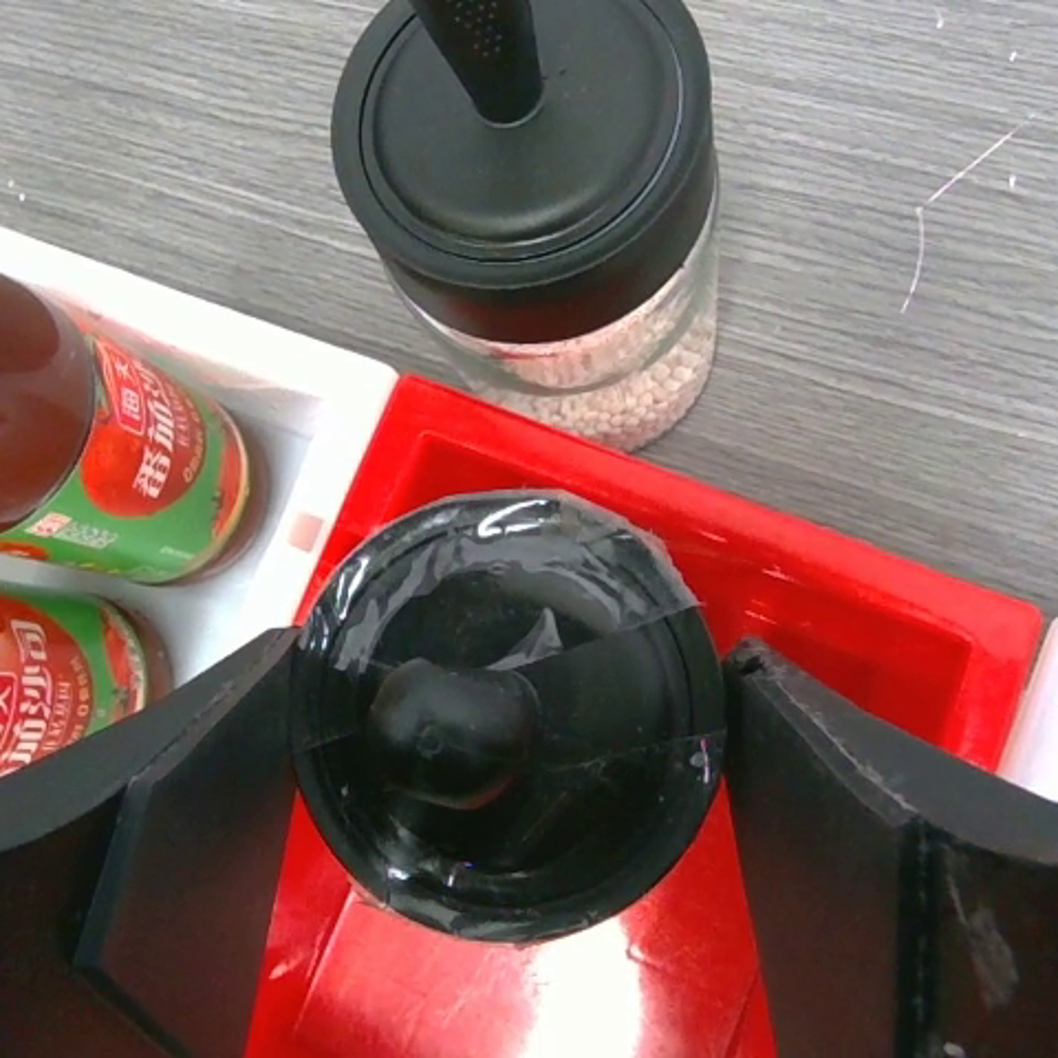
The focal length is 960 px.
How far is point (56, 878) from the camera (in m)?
0.07
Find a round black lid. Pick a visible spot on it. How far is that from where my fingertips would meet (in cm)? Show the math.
Where the fingertips would meet: pixel (507, 656), depth ≈ 14.9 cm
Round black lid: pixel (508, 721), depth ≈ 11.9 cm
Ahead = object depth − fingertip depth = 11.9 − 14.9 = -3.0 cm
Right of the fingertips ≈ 0.1 cm
Down from the fingertips ≈ 0.4 cm
Distance = √(ahead² + right² + down²) = √((-3.0)² + 0.1² + 0.4²) = 3.0 cm
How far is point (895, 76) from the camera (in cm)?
25.1
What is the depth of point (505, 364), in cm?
17.7
